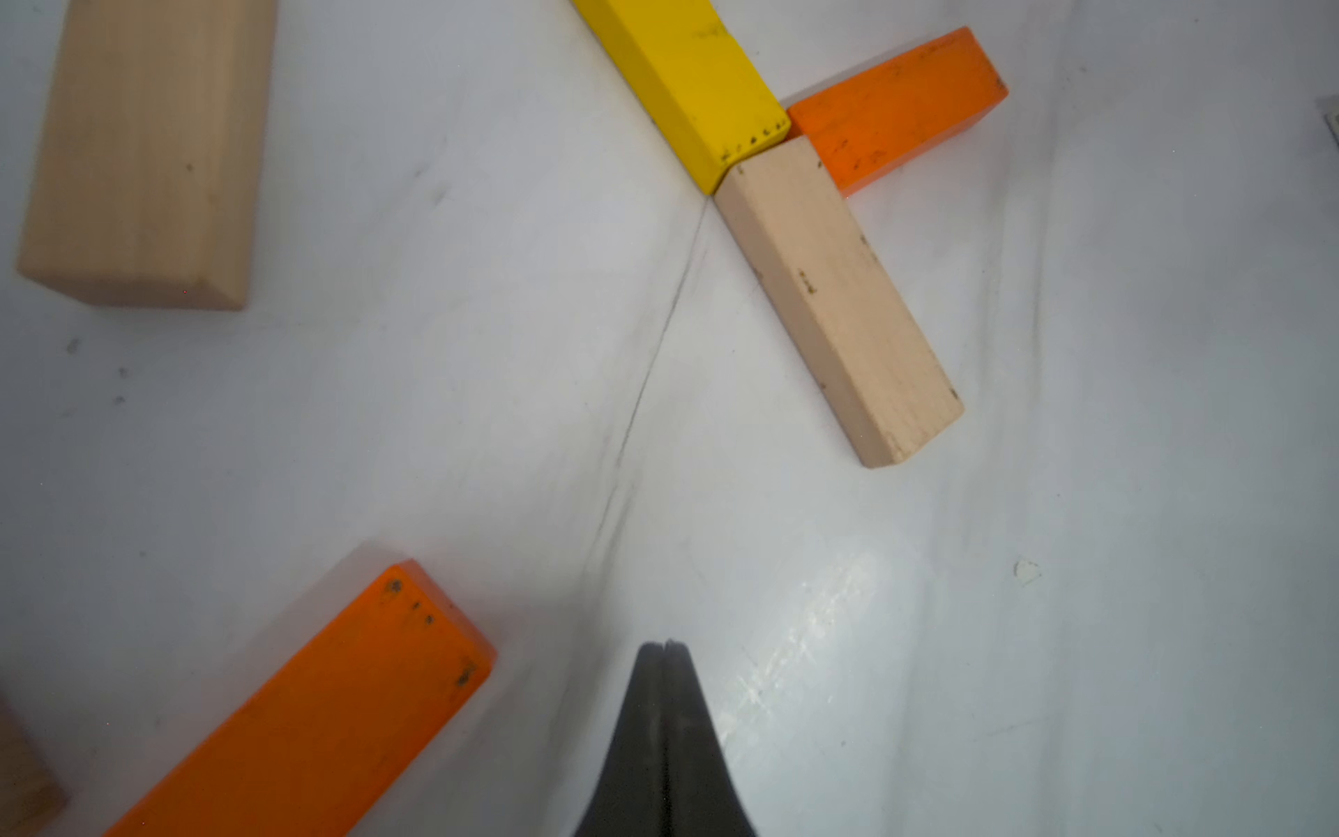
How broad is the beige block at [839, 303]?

approx. 3.2 cm

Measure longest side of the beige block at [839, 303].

approx. 8.7 cm

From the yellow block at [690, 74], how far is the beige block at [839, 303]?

approx. 7.2 cm

